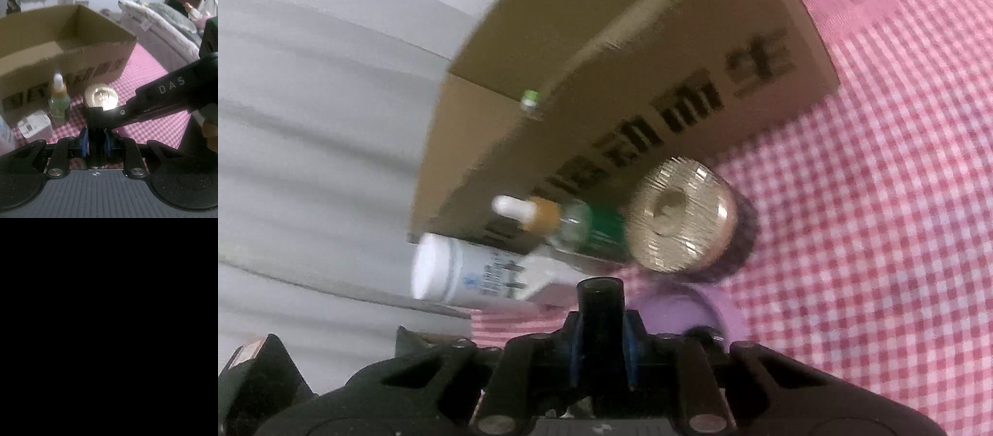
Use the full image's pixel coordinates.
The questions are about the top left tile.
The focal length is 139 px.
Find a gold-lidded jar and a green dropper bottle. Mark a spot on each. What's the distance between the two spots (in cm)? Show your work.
Gold-lidded jar: at (101, 97), depth ≈ 21.8 cm
Green dropper bottle: at (59, 103), depth ≈ 18.1 cm
Offset across the image ≈ 5.8 cm
Depth offset = 21.8 - 18.1 = 3.7 cm
Total distance = sqrt(offset across the image^2 + depth offset^2) = sqrt(5.8^2 + 3.7^2) = 6.9 cm
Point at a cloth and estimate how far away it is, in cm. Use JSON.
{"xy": [185, 125], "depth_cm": 26.7}
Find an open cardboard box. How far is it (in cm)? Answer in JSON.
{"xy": [26, 38], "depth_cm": 30.0}
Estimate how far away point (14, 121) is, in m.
0.200
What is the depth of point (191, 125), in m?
0.267
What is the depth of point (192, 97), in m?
0.083
